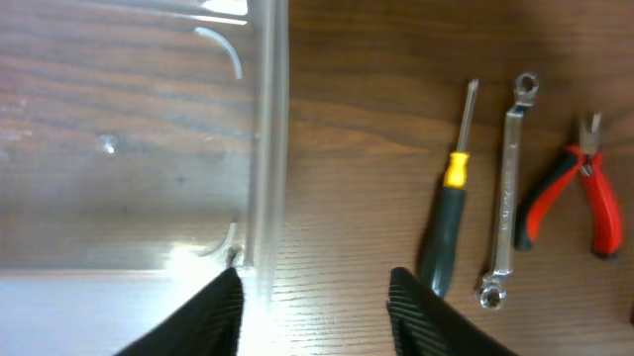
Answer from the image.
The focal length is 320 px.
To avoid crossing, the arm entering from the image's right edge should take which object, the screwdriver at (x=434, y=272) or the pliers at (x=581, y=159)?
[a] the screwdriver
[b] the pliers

[b]

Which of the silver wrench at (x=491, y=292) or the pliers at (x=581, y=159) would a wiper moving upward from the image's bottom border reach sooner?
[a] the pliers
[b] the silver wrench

[b]

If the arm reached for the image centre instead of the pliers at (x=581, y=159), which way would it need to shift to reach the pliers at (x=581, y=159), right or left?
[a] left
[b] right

[b]

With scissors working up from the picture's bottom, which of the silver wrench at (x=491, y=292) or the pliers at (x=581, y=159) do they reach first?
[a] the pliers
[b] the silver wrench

[b]

